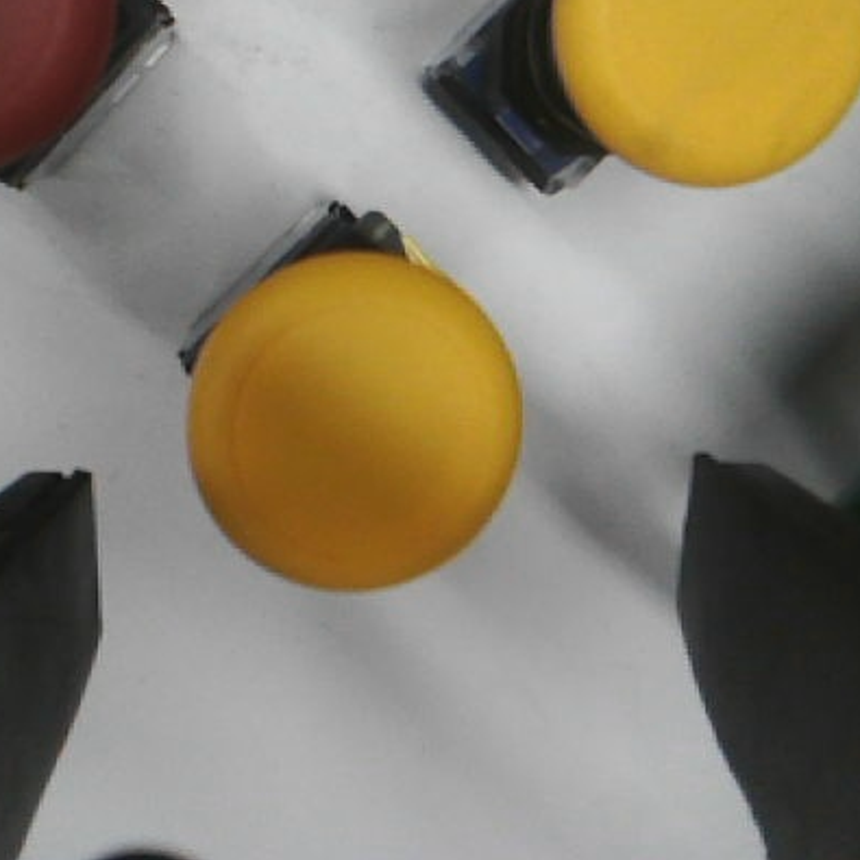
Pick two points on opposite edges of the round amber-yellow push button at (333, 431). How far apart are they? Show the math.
Real span ≈ 3.8 cm
Opposite edges: (228, 537), (468, 297)
Apparent span = sqrt((468 - 228)^2 + (537 - 297)^2) = 339 px
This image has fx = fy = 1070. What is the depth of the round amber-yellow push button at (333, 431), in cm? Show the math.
Depth = focal length * real span / apparent span = 1070 * 3.8 / 339 = 12.0 cm
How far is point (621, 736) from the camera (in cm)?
21.0
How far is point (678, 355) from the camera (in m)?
0.202
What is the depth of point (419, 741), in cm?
20.4
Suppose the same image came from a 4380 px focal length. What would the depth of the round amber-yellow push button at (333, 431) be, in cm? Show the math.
Depth = focal length * real span / apparent span = 4380 * 3.8 / 339 = 49.1 cm
